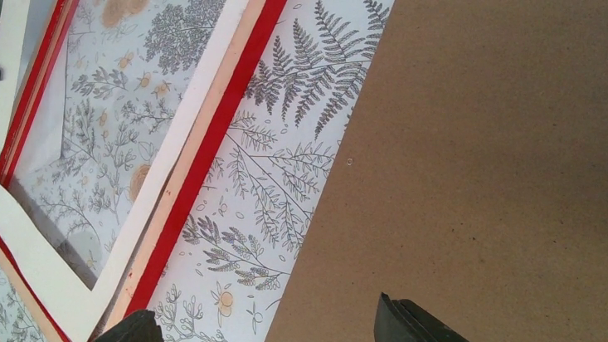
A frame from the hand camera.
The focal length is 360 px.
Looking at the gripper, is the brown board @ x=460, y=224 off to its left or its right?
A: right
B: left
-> A: right
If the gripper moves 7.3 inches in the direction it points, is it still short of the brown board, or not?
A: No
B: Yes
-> A: No
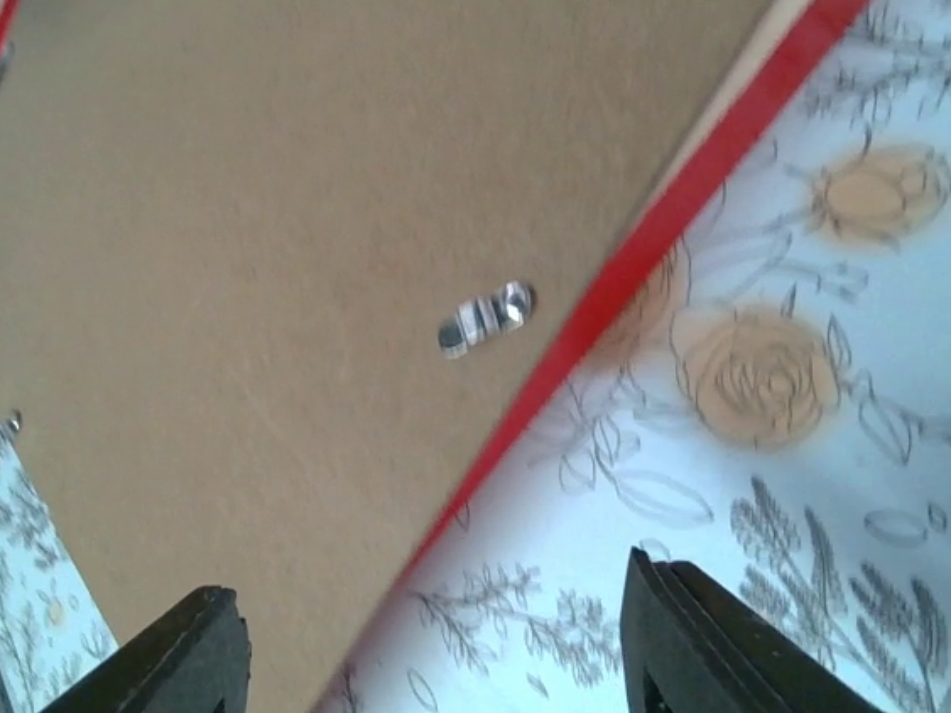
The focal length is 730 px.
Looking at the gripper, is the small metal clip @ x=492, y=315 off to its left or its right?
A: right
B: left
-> A: right
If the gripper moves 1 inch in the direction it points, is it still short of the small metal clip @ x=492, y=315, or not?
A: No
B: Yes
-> B: Yes
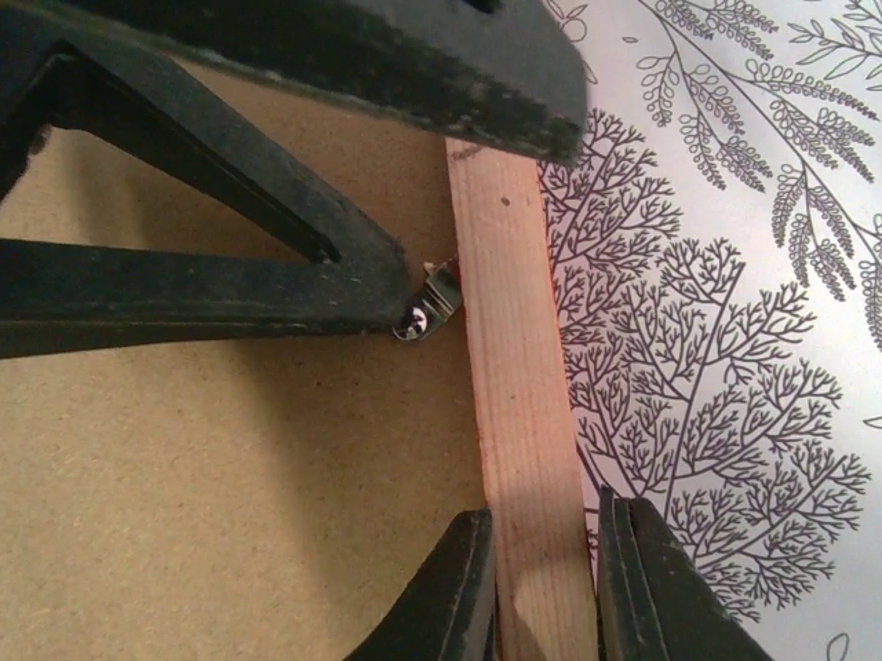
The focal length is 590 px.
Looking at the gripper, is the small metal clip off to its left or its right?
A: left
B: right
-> A: left
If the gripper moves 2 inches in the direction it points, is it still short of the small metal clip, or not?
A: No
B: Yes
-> A: No
